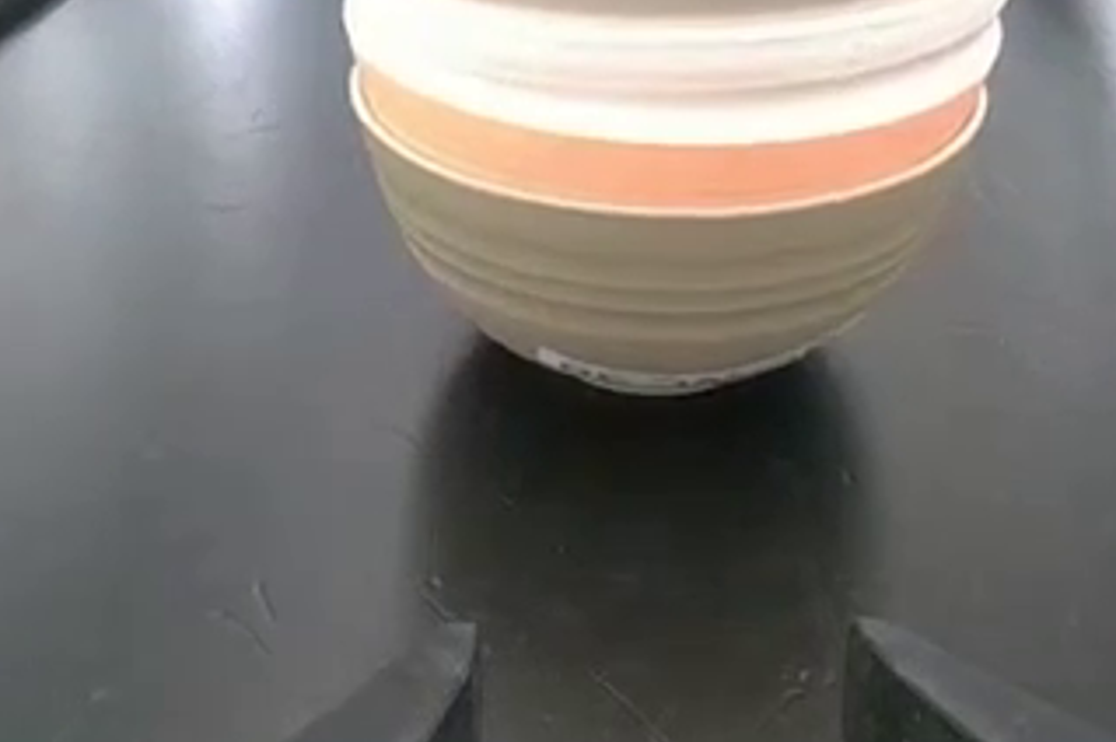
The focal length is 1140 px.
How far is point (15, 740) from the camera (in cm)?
22.3
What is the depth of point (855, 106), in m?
0.215
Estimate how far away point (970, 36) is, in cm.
22.3
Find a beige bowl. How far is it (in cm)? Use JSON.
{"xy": [645, 299], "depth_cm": 24.0}
